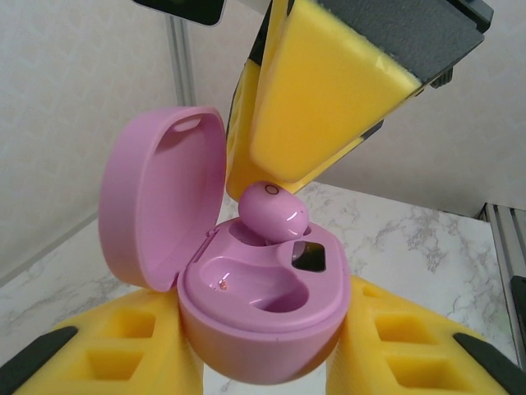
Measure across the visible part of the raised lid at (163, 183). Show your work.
True size ≈ 3.7 cm
Edges: (141, 286), (180, 107)
Apparent size = √((180 - 141)² + (286 - 107)²) = 183 px
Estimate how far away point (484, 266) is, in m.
0.523
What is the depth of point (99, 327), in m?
0.062
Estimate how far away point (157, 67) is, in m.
0.723
